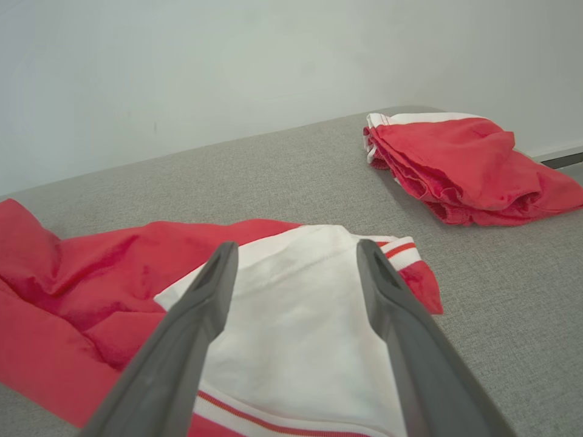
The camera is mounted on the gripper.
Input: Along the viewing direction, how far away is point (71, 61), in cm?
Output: 52.6 centimeters
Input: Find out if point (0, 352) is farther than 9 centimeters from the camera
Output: yep
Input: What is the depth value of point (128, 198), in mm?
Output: 355 millimeters
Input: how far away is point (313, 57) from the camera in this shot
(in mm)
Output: 578 millimeters
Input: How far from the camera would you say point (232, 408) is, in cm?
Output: 14.9 centimeters
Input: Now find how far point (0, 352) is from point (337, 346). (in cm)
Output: 21.7 centimeters
